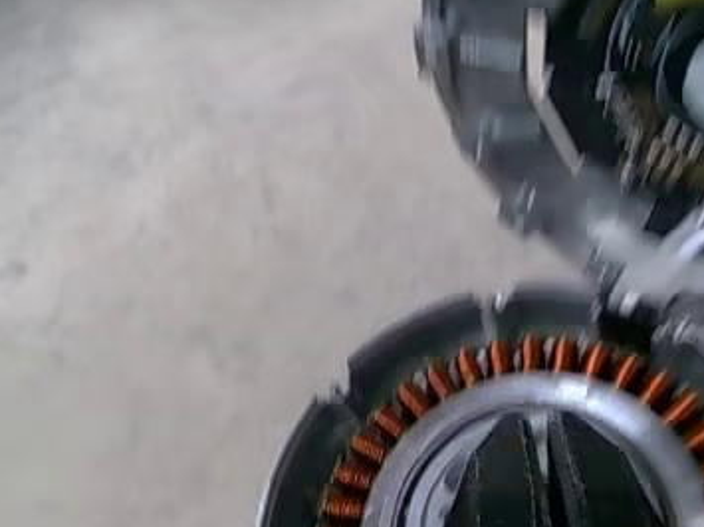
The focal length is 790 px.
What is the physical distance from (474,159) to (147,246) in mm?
117

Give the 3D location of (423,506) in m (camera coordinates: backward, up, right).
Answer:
(-0.130, -0.041, 0.012)

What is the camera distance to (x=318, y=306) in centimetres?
19.2

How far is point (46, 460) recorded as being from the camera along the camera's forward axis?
0.607 feet

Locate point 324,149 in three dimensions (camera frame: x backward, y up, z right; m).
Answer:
(-0.225, 0.031, -0.007)

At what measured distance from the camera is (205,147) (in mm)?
238

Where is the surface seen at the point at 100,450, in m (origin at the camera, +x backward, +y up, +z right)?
(-0.183, -0.043, -0.057)

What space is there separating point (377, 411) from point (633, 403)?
1.80 inches

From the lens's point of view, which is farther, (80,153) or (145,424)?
(80,153)

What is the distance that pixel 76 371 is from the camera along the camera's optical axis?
0.654 feet

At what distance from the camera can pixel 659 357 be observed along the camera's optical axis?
0.426 ft

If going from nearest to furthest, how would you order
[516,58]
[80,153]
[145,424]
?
[516,58], [145,424], [80,153]

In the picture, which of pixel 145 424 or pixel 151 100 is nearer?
pixel 145 424

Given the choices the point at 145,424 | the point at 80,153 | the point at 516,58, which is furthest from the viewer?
the point at 80,153

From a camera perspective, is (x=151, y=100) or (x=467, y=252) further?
(x=151, y=100)

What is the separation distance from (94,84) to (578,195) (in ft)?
0.629

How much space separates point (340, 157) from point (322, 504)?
11.0 cm

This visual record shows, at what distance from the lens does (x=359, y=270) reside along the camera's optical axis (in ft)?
0.641

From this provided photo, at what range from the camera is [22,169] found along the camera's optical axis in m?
0.252

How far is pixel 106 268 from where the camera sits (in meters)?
0.218

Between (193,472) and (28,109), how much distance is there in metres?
0.151

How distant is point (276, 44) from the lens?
259mm

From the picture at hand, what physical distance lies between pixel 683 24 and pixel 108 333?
15.4 centimetres
